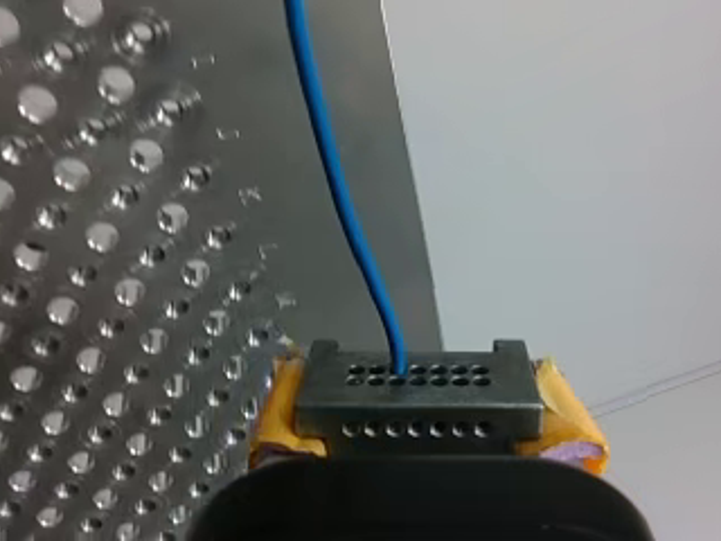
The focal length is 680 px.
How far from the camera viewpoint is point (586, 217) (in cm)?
105.4

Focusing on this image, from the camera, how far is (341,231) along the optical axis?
0.22 meters

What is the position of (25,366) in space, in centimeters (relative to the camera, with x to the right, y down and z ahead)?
(-10.3, 3.0, 21.7)

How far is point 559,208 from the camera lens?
1.03 metres

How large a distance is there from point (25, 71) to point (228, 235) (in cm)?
6.7

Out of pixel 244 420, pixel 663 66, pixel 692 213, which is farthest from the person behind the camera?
pixel 692 213

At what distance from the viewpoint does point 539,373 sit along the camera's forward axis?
12.3cm

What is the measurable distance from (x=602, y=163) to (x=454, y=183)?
237 mm

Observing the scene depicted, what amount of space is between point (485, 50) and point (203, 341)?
2.455ft

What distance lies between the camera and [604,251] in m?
1.10

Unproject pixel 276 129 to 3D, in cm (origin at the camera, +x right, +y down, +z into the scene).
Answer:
(-2.4, -4.0, 19.6)

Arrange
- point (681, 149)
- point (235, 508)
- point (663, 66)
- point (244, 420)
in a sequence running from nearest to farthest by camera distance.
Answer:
point (235, 508), point (244, 420), point (663, 66), point (681, 149)

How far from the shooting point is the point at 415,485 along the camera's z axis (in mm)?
78

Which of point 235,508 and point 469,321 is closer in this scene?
point 235,508

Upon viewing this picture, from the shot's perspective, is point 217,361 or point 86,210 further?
point 217,361

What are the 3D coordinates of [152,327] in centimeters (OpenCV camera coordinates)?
(-6.6, 1.8, 21.9)

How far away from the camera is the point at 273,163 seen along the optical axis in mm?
201

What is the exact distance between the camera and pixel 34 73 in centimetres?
17.6

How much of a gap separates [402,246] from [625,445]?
3.637 ft

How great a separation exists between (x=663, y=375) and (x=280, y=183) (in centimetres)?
125.0

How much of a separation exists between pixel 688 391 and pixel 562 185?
1.743 ft

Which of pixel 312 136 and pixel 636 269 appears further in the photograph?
pixel 636 269

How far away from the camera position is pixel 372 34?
0.619ft
